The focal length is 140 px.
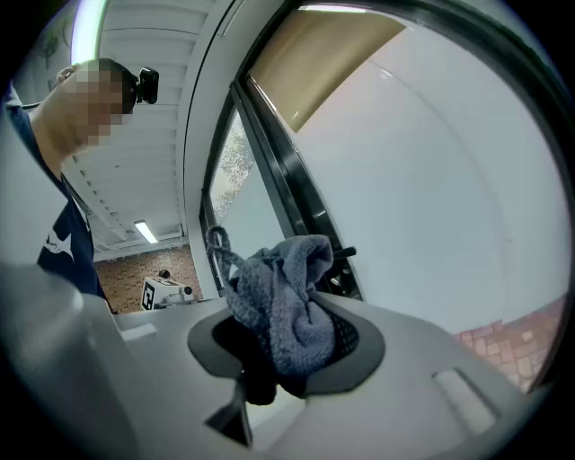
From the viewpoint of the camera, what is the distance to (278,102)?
0.503 meters

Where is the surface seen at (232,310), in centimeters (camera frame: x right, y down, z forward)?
(-3.2, 4.9, 6.7)

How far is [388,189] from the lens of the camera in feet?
1.000

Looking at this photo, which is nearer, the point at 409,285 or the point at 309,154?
the point at 409,285

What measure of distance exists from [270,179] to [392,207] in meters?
0.458

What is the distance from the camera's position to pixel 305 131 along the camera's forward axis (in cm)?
45.9

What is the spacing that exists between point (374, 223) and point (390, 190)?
0.101 m

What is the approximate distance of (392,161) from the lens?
284mm

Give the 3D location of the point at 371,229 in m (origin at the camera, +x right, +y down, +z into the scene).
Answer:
(0.239, 0.011, 0.354)

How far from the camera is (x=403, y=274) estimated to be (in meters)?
0.293

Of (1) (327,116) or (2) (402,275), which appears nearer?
(2) (402,275)

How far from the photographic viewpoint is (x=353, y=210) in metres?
0.386

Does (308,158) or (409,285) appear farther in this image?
(308,158)

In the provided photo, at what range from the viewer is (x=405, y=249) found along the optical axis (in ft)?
0.947

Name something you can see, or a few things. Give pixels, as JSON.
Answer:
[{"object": "cloth", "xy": [286, 301]}]

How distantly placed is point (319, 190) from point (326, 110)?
0.287m

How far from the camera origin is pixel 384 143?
286mm

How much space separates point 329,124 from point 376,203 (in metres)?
0.304
